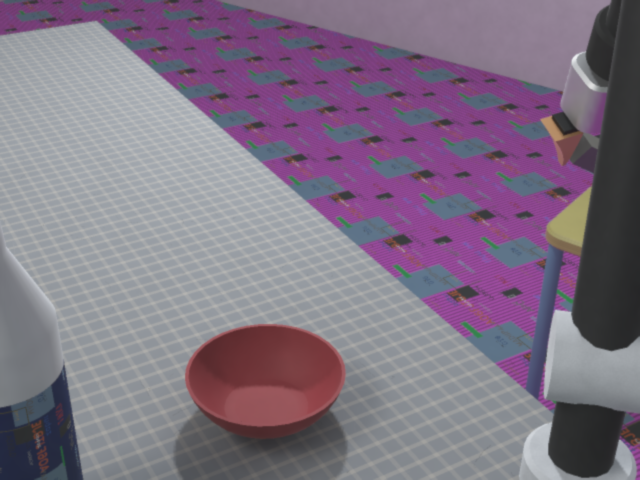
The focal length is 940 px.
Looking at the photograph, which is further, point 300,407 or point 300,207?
point 300,207

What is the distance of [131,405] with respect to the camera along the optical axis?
795 millimetres

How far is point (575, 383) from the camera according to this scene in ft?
2.08

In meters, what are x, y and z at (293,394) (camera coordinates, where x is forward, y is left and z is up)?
(0.804, 0.023, -0.133)

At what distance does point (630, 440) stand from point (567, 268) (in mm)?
631

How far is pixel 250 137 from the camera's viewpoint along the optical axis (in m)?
3.06

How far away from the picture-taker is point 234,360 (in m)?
0.82

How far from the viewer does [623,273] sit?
0.61 metres

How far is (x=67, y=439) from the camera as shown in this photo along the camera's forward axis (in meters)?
0.62

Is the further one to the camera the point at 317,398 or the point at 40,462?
the point at 317,398

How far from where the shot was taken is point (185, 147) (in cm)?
122.9

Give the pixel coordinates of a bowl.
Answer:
(265, 379)

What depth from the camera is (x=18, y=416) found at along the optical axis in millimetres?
576

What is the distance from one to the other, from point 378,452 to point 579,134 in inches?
13.24

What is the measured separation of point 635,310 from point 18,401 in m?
0.40

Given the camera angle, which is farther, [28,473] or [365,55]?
[365,55]

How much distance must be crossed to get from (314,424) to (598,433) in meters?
0.23

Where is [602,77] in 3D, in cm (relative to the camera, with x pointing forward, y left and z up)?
(78.8, -23.7, 13.7)
